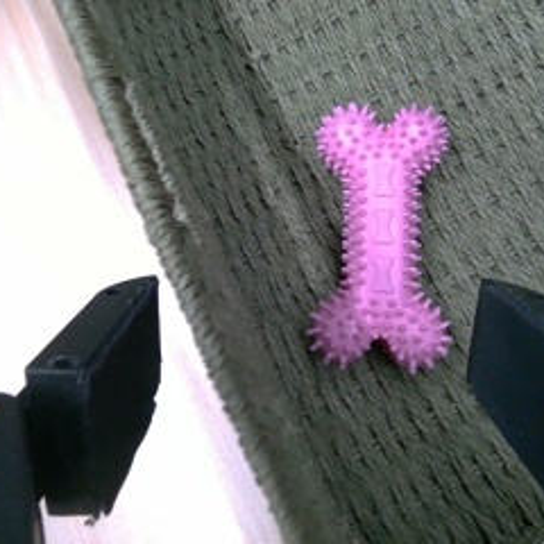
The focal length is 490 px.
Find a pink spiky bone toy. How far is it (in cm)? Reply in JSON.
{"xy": [379, 155], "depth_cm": 21.4}
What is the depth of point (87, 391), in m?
0.07
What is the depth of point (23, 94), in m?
0.29
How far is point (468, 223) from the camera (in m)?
0.23
